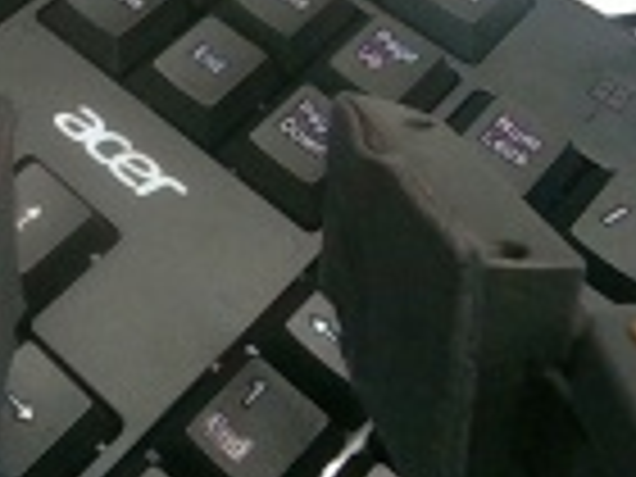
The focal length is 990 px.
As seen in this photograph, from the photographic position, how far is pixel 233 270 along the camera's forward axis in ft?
0.452

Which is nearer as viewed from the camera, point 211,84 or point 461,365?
point 461,365

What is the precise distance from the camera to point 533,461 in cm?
7.9

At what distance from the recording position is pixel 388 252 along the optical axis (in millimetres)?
86

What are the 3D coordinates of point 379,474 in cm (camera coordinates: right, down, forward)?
(0.6, 2.8, 12.5)

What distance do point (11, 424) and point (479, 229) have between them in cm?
6.9

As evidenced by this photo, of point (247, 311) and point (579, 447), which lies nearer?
point (579, 447)

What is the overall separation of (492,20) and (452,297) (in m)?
0.098

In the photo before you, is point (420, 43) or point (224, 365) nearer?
point (224, 365)

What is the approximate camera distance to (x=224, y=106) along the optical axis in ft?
0.482

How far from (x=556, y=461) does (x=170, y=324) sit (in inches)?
2.62

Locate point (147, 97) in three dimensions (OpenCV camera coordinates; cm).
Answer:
(-2.6, -2.1, 14.9)

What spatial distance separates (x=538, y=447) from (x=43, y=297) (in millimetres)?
74

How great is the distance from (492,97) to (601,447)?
9.5cm

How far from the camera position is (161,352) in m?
0.130

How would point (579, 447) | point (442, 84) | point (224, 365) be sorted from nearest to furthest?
point (579, 447)
point (224, 365)
point (442, 84)

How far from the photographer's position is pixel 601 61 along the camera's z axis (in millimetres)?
166

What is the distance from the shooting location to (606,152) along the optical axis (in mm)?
156

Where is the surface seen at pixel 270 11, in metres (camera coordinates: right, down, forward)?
(-0.008, -0.036, 0.155)

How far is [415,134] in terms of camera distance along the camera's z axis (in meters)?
0.091

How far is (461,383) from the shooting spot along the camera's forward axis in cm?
7.7

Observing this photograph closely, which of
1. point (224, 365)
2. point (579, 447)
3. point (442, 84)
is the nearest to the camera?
point (579, 447)

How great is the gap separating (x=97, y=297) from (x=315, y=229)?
1.28 inches
